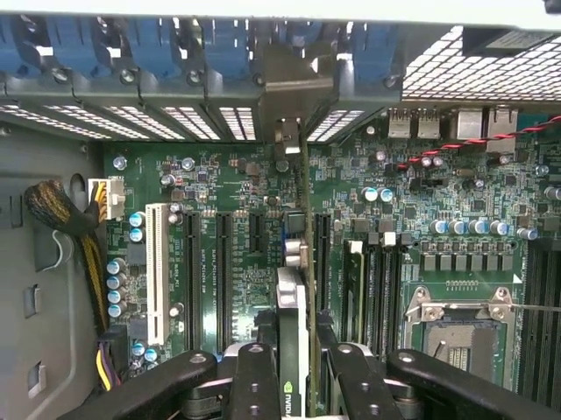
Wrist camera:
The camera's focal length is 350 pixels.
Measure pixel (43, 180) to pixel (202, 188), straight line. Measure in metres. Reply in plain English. Close to 0.084 meters.
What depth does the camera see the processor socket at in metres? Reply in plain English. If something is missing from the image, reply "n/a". 0.227 meters or so.
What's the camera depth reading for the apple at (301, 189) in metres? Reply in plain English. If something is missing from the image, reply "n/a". n/a
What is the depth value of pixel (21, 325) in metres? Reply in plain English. About 0.152 meters from the camera.
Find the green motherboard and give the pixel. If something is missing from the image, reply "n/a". (237, 183)
